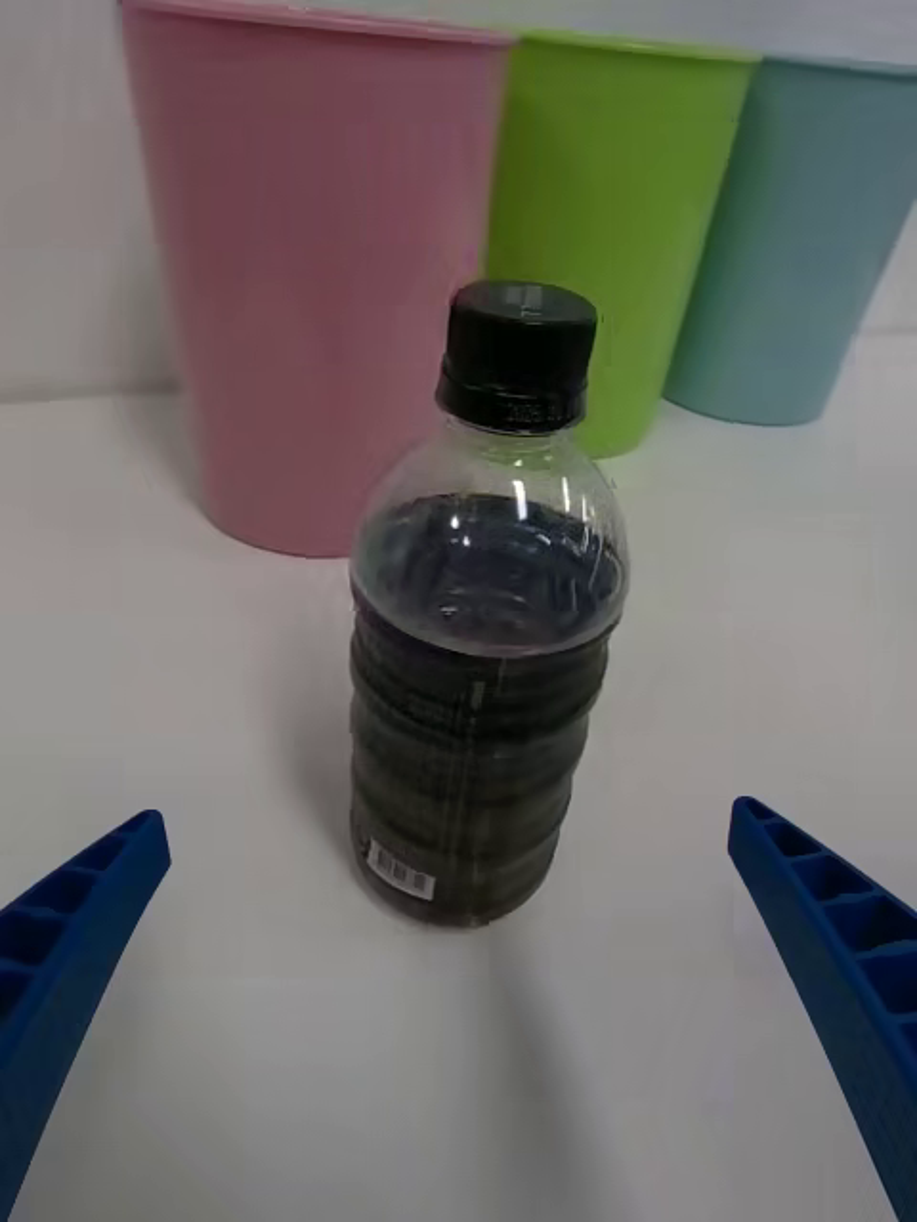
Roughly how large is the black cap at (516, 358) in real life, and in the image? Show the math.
Real size ≈ 3.1 cm
Edge pixels: (506, 430), (528, 282)
Size in the image = √((528 - 506)² + (430 - 282)²) = 150 px
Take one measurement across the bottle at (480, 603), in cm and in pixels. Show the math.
Real size ≈ 6.2 cm
Edge pixels: (356, 603), (621, 603)
Size in the image = 621 - 356 = 265 px
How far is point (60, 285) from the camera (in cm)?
47.2
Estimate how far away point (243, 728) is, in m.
0.29
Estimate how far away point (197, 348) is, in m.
0.34
